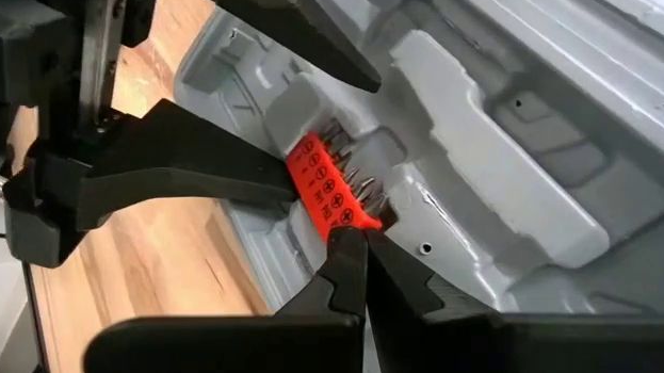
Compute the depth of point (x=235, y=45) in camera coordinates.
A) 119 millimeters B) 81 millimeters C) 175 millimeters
C)
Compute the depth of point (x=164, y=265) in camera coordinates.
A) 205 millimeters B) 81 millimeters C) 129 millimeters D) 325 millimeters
A)
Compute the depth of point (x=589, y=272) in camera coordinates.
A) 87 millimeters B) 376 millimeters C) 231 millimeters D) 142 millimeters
A)
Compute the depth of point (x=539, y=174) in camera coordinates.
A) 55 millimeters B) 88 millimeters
B)
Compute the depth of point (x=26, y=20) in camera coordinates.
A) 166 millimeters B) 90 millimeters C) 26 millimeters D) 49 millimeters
B)
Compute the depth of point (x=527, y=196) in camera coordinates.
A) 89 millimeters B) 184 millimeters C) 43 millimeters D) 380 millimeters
A)
